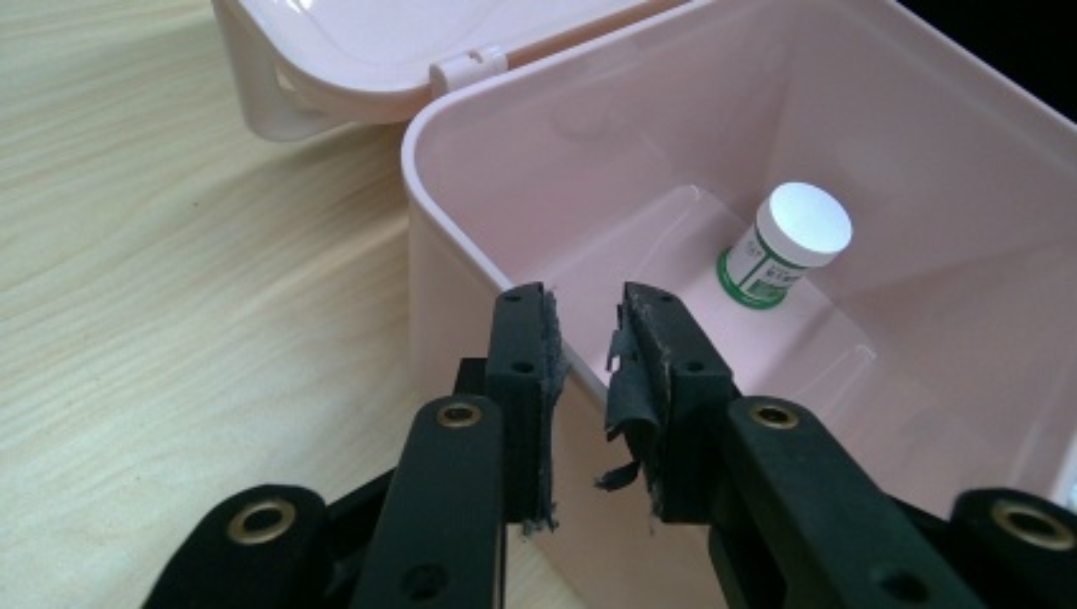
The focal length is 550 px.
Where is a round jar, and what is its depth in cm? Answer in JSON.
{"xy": [798, 234], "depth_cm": 24.2}
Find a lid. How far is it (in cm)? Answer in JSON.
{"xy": [349, 69], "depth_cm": 15.1}
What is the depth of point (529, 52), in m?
0.158
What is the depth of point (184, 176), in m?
0.257
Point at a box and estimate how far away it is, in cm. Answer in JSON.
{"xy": [595, 166], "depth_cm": 22.5}
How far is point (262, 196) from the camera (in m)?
0.260
